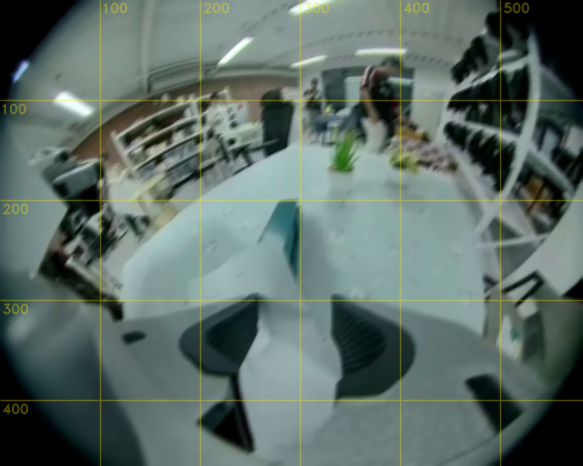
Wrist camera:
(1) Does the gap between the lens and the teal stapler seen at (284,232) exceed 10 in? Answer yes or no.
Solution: No
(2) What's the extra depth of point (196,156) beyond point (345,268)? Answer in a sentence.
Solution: The additional distance from the camera to point (196,156), beyond point (345,268), is 106.8 in.
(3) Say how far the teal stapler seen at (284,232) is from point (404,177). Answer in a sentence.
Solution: distance from the teal stapler seen at (284,232) to point (404,177) is roughly 11.3 in
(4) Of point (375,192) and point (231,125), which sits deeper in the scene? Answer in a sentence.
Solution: In this photo, of point (375,192) and point (231,125), the more distant one is point (231,125).
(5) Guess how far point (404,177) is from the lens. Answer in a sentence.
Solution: Point (404,177) sits 9.2 in from the camera.
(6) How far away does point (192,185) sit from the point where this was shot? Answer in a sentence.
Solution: The distance from the camera to point (192,185) is 106.1 in.
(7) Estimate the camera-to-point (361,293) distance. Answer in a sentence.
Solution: Point (361,293) sits 5.3 in from the camera.
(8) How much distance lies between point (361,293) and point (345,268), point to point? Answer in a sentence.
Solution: The Euclidean distance from point (361,293) to point (345,268) measures 1.4 in.
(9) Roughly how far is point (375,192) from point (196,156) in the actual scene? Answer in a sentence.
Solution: The vector from point (375,192) to point (196,156) has a length of 163.2 in.
